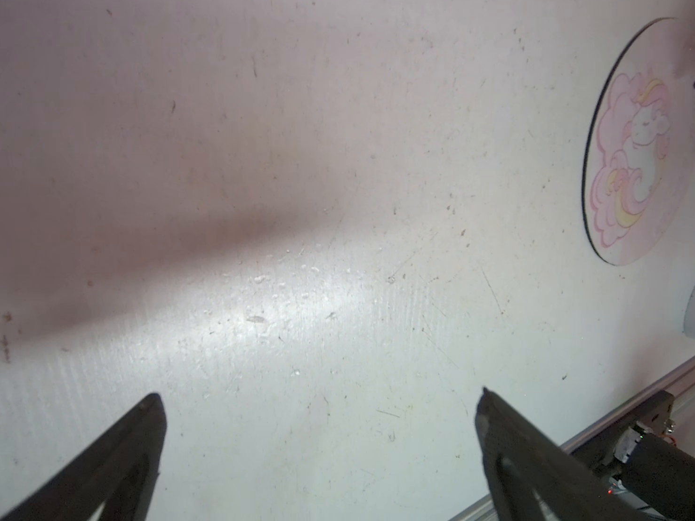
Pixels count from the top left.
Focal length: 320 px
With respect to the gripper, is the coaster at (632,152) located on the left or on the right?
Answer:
Right
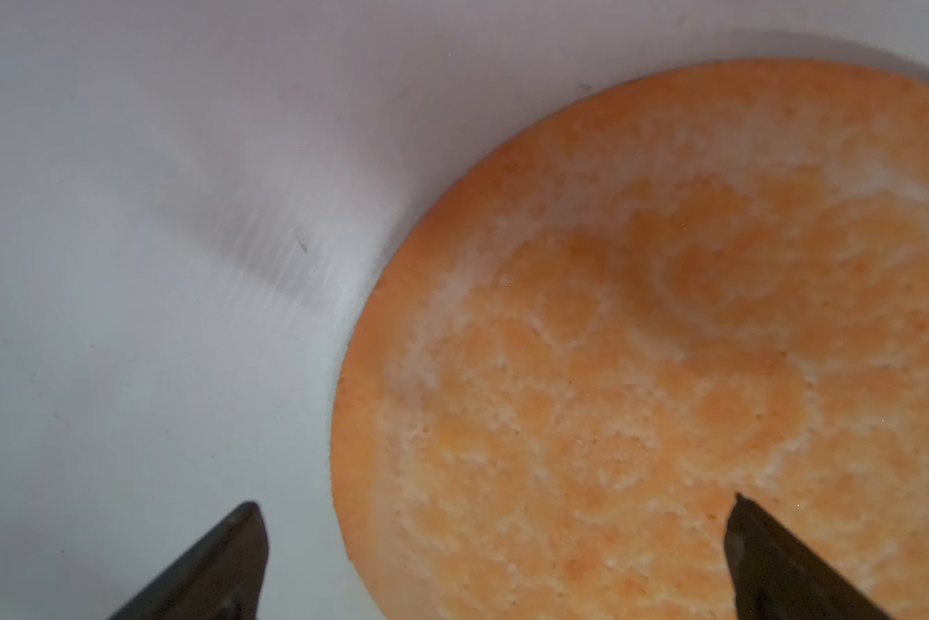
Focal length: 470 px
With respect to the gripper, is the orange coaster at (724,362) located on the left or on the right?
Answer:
Right
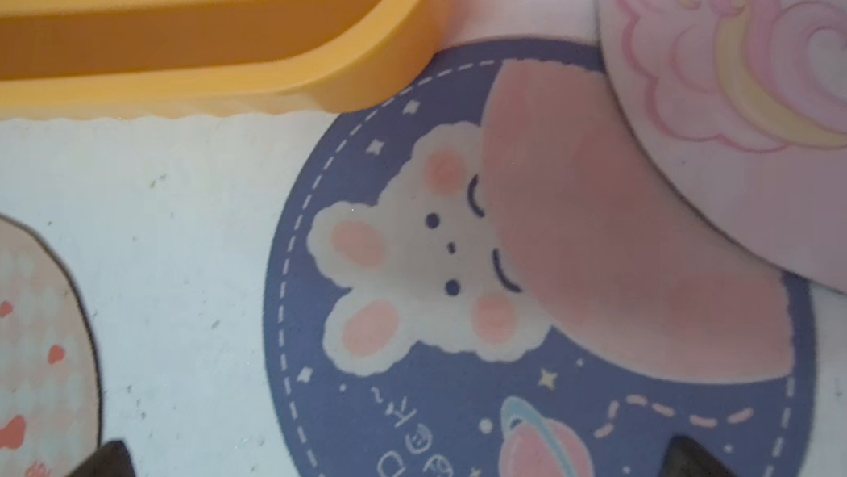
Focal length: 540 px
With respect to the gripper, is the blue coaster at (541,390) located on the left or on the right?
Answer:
Right
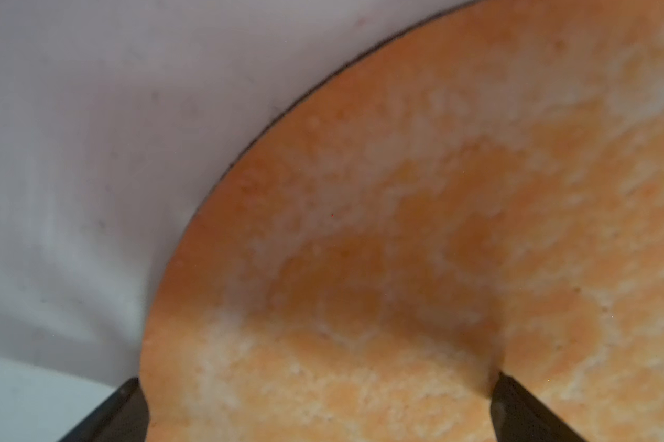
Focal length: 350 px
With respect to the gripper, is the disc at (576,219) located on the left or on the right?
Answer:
Right
